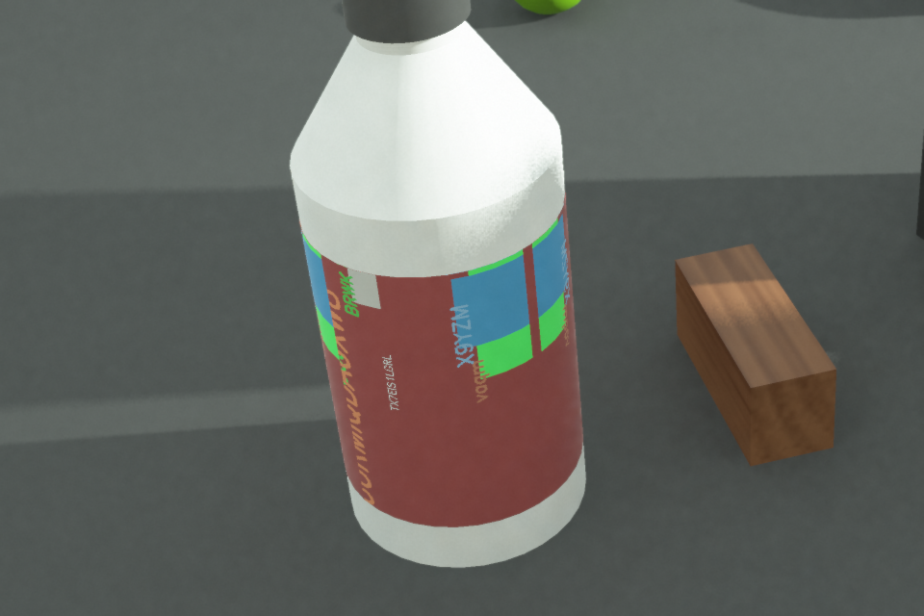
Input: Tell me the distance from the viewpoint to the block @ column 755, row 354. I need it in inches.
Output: 18.6
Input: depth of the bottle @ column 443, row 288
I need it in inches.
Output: 15.8
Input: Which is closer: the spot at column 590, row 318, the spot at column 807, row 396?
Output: spot at column 807, row 396
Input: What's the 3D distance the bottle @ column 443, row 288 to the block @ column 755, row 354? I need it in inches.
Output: 4.5
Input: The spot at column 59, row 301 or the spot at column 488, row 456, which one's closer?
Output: spot at column 488, row 456
